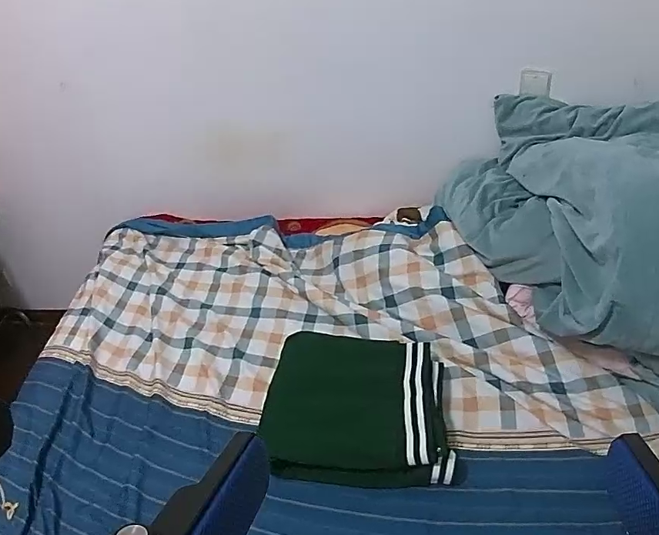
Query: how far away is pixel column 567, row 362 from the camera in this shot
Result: ~38.6in
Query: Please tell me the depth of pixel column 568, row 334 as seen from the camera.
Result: ~37.1in
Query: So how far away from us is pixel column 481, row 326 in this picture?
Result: ~43.4in
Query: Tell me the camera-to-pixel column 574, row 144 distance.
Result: ~42.2in
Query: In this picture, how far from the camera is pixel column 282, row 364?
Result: ~42.5in
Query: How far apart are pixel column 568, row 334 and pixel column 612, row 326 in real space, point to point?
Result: ~4.7in
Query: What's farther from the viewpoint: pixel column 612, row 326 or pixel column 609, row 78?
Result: pixel column 609, row 78
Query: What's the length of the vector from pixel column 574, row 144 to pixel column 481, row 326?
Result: ~21.2in
